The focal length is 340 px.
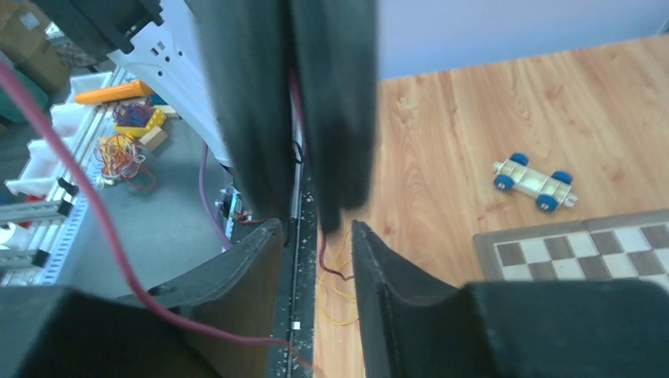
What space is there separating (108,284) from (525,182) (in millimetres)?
719

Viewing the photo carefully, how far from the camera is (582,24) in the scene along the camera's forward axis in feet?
2.107

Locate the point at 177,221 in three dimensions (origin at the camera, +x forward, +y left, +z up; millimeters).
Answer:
(637, 289, -65)

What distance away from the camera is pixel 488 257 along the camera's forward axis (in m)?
0.459

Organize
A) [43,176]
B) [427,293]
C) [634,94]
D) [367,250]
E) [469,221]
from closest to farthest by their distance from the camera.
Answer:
[427,293] < [367,250] < [469,221] < [634,94] < [43,176]

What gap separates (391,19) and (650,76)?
1.498 feet

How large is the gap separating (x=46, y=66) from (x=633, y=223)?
339.8 cm

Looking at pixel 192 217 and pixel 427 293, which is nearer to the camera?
pixel 427 293

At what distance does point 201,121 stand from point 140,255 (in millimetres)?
332

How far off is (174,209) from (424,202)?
1.527 feet

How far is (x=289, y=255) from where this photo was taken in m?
0.557

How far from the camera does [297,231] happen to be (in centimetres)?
58.1

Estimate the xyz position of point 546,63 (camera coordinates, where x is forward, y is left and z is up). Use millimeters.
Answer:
(643, -413, 238)

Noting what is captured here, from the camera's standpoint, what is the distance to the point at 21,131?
2453 mm

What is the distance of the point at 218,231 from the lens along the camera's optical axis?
604mm

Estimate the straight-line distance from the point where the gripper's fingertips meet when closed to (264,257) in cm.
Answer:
4.5

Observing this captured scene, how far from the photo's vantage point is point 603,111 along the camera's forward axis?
0.562 m

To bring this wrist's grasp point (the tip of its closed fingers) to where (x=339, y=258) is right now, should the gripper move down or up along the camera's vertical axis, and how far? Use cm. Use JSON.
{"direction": "down", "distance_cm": 9.5}

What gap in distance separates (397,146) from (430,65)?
0.751 feet

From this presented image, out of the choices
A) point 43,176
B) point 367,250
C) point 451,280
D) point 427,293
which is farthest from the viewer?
point 43,176

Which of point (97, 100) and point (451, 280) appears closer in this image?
point (451, 280)

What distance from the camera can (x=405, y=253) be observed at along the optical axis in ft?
1.684

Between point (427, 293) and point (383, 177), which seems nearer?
point (427, 293)

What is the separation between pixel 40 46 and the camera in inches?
97.35

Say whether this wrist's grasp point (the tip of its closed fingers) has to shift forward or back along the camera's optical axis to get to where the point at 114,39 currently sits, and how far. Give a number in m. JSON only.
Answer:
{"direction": "forward", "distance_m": 0.191}

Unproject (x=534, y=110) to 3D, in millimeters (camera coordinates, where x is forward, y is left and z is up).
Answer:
(594, -359, 135)

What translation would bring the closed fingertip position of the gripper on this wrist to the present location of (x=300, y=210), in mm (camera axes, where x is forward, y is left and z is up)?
(454, 49, -24)
